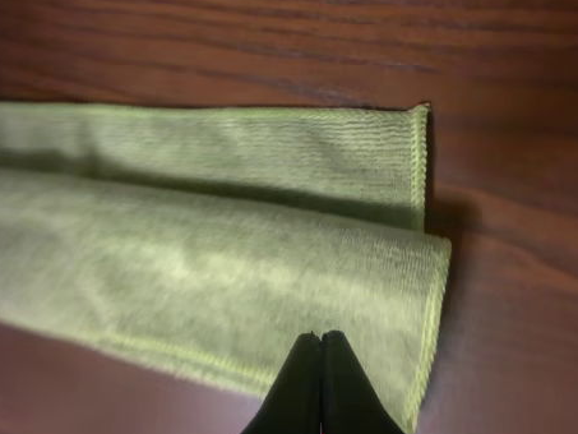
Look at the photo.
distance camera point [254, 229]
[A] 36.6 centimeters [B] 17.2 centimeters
B
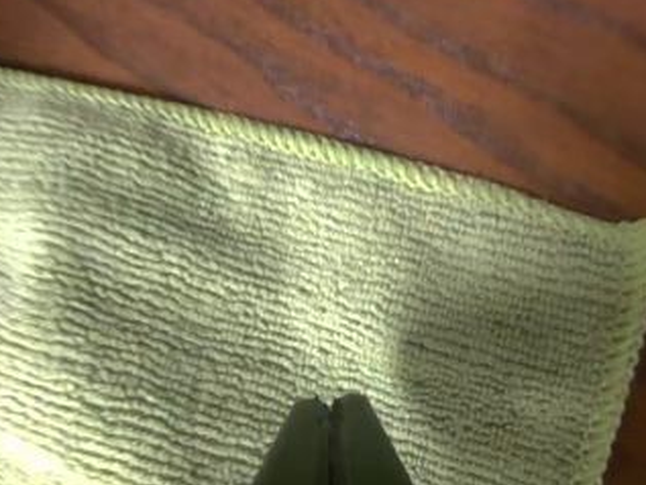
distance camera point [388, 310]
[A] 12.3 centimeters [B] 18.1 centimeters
A
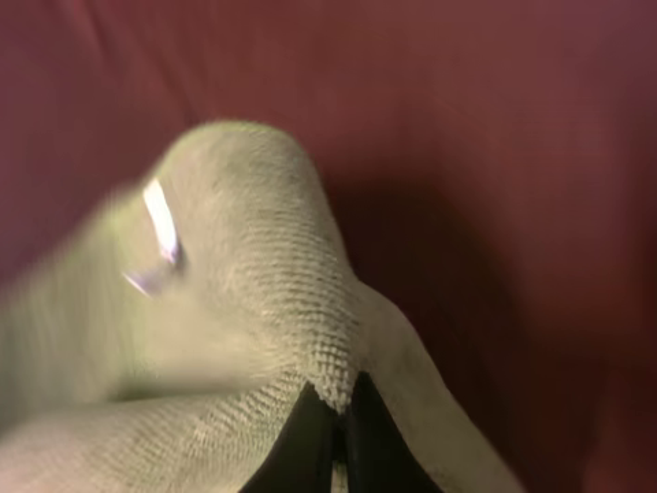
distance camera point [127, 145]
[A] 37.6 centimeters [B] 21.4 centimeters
B
